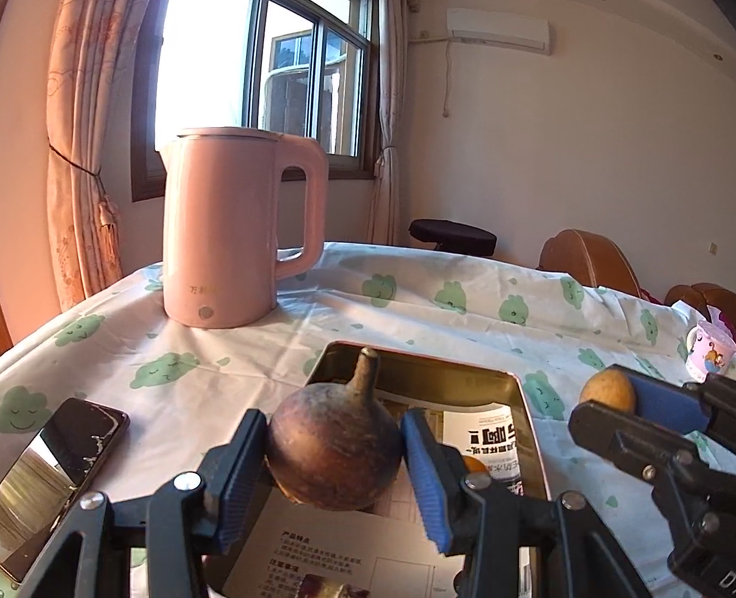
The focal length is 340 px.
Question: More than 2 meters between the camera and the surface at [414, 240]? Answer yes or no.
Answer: Yes.

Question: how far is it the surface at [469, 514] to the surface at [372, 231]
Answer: Approximately 2.46 meters.

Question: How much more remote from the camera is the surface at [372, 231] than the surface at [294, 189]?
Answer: Approximately 0.89 meters.

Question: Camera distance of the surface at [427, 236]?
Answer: Approximately 2.10 meters.

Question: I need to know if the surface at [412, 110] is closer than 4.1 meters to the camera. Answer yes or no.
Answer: Yes.

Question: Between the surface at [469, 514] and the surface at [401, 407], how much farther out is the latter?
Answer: Approximately 0.19 meters.

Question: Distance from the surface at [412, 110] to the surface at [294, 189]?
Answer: Approximately 1.43 meters.

